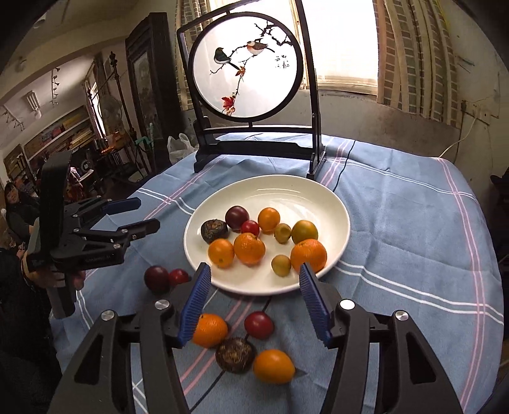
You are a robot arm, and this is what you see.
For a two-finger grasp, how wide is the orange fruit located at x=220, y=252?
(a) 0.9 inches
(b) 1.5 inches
(b)
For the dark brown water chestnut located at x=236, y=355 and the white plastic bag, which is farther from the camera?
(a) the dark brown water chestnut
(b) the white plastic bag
(b)
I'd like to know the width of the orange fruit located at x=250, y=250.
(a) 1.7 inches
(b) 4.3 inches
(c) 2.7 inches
(a)
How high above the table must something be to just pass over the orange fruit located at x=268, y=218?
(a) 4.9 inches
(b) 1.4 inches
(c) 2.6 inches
(b)
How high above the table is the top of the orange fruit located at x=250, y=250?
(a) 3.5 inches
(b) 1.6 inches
(b)
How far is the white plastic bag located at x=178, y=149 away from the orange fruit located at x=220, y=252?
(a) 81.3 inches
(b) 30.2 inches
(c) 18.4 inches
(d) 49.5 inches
(d)
